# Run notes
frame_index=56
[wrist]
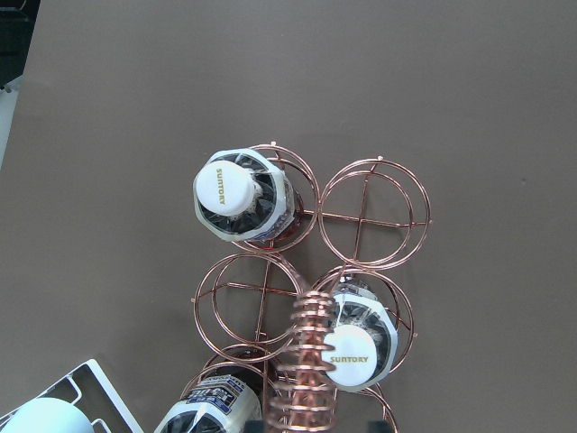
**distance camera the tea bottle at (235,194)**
Approximately 23.1 centimetres.

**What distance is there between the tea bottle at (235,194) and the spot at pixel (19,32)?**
I'd say 43.3 centimetres.

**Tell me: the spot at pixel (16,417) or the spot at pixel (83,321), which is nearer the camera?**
Looks like the spot at pixel (16,417).

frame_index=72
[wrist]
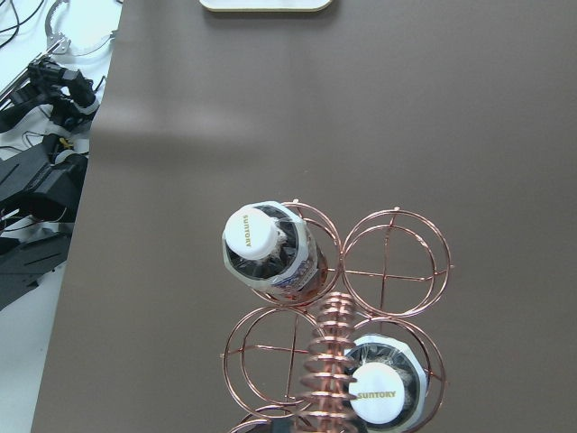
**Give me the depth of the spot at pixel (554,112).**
The depth is 55.6 centimetres.

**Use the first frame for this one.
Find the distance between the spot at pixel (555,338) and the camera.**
It's about 42.0 centimetres away.

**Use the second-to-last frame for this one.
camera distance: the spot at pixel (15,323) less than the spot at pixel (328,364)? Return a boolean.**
False

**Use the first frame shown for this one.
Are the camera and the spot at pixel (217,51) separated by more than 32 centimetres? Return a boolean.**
True

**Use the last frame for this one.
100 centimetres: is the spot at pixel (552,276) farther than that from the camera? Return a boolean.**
False

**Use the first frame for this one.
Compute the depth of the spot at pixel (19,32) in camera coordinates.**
I'd estimate 48.5 centimetres.

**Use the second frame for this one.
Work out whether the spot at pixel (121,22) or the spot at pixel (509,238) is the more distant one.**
That's the spot at pixel (121,22).

